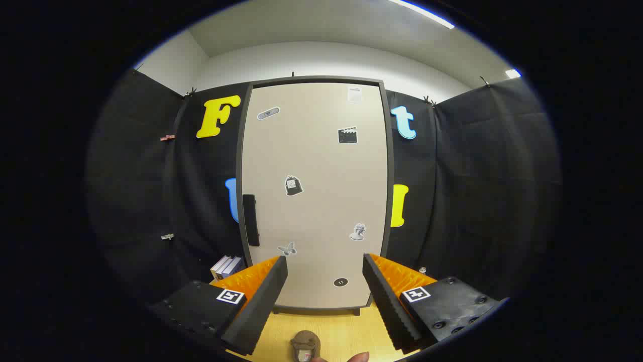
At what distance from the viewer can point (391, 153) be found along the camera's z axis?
304 millimetres

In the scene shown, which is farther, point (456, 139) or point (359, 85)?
point (456, 139)

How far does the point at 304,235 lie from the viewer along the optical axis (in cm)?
31.5

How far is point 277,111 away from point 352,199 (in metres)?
0.258

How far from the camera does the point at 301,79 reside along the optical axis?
0.929 feet

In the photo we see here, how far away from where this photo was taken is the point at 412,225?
3.421 feet

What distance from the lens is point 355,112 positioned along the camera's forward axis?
0.994 ft

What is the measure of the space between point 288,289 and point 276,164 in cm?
34.0

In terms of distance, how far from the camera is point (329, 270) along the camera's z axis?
0.322 m

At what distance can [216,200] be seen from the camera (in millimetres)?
858

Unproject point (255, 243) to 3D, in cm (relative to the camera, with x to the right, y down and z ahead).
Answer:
(-14.9, 13.7, 31.2)

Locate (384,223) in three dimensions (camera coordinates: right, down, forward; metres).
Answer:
(0.119, 0.085, 0.313)

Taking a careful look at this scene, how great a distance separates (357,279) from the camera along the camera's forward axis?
1.065ft

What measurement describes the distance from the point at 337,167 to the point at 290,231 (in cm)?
17.1

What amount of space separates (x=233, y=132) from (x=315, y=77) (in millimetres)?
780

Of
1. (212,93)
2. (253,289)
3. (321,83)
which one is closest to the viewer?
(253,289)

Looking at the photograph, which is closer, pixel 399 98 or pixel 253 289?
pixel 253 289
